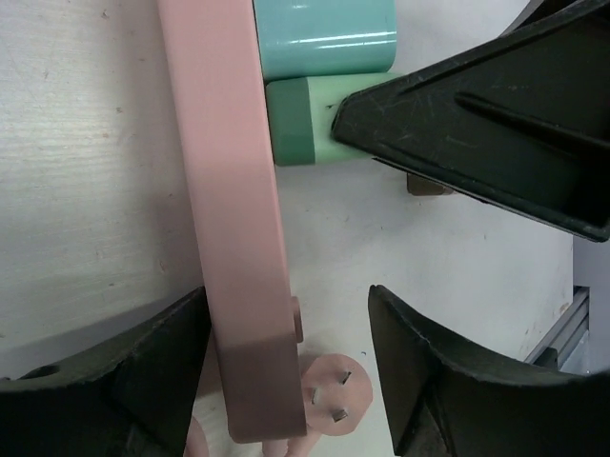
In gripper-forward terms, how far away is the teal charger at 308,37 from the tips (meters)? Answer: 0.038 meters
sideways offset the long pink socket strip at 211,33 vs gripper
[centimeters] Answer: 2.1 centimeters to the left
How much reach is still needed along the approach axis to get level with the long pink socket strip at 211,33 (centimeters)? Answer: 3.5 centimeters
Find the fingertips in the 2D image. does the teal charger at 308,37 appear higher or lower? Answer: higher
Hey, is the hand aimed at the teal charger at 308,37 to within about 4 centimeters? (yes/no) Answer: no
